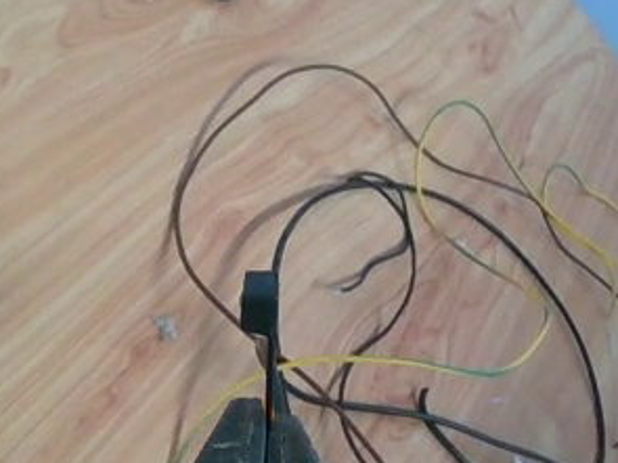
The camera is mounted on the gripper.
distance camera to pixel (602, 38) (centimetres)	61
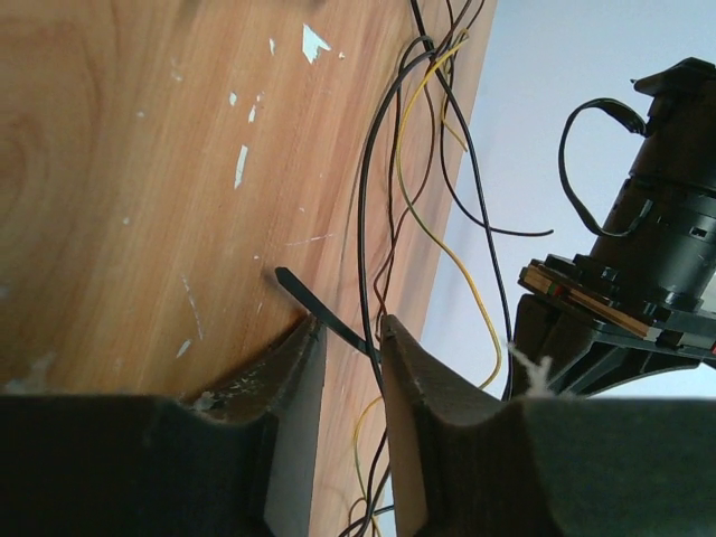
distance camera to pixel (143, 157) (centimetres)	7
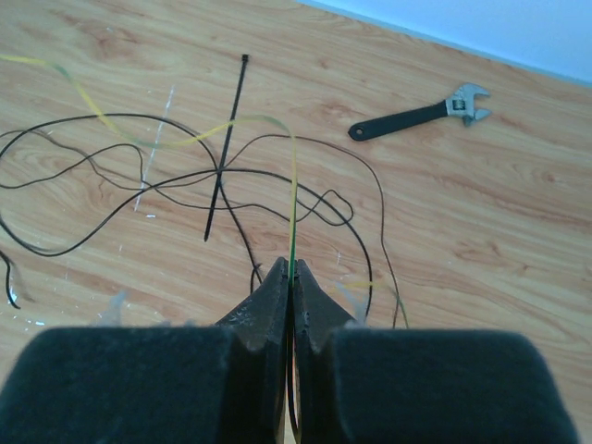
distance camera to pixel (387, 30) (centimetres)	49
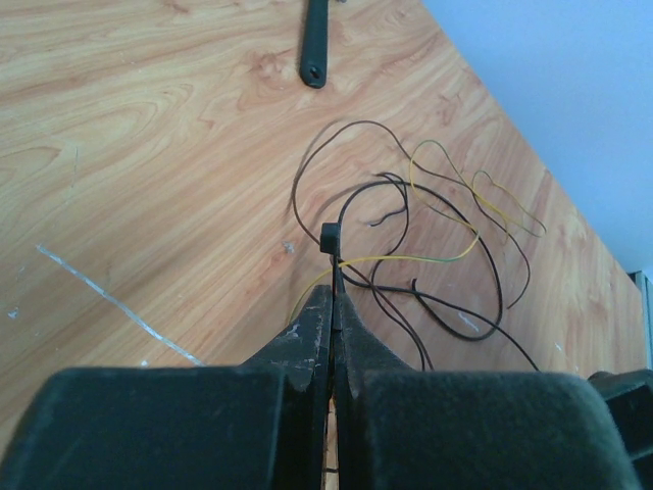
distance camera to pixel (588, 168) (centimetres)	63
